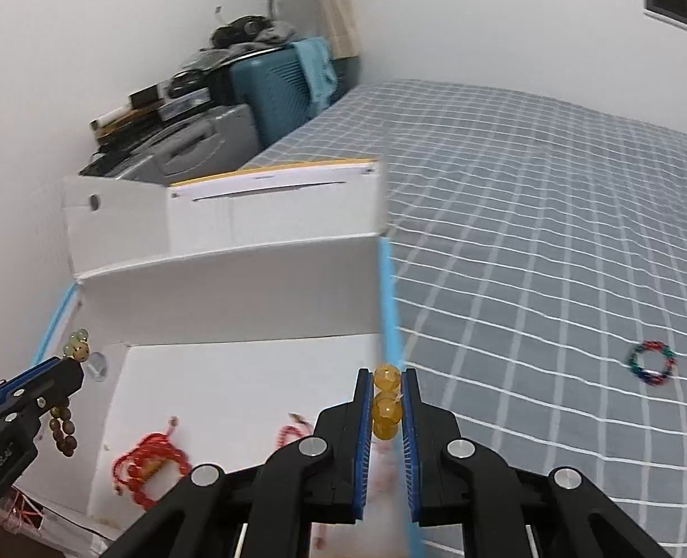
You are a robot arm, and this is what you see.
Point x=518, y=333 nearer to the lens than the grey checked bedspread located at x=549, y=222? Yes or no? yes
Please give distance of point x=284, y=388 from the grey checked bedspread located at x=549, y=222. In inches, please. Looks like 17.4 in.
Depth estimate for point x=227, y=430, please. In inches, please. 11.2 in from the camera.
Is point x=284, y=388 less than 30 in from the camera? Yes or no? yes
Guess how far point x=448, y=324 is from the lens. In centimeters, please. Looks like 33.4 cm.
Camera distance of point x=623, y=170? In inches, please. It's 22.3 in away.
